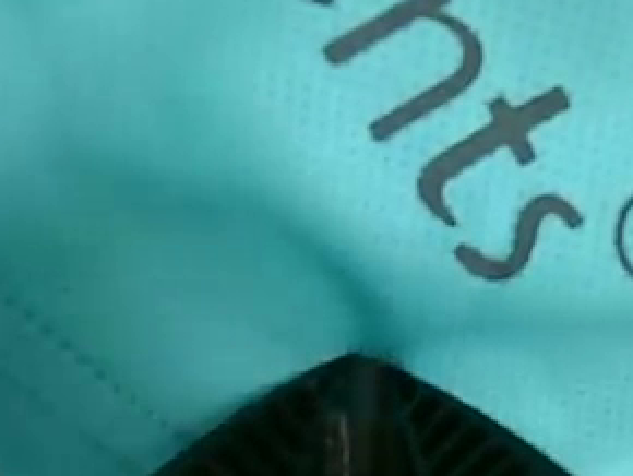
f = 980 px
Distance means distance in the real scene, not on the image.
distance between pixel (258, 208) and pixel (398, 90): 2.1 cm
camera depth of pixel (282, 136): 10.6 cm
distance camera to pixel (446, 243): 11.1 cm
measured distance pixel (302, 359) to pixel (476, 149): 3.5 cm
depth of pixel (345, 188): 10.8 cm
